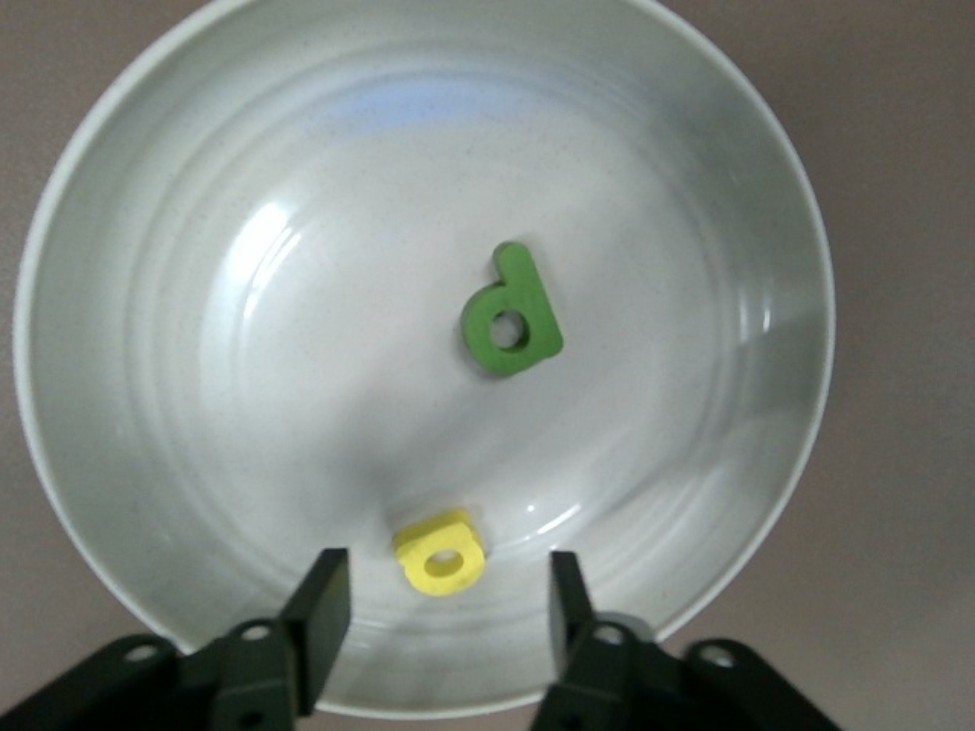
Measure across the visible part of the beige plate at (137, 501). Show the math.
Actual size ≈ 19.6 cm
Opposite edges: (14, 360), (832, 360)
Size in the image = 832 - 14 = 818 px
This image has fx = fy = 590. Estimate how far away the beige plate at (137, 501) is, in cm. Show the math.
Depth = focal length × actual size / size in the image = 590 × 19.6 / 818 = 14.1 cm
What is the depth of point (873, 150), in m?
0.166
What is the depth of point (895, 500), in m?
0.210
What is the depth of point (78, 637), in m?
0.181
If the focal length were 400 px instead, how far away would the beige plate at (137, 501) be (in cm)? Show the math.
Depth = focal length × actual size / size in the image = 400 × 19.6 / 818 = 9.6 cm
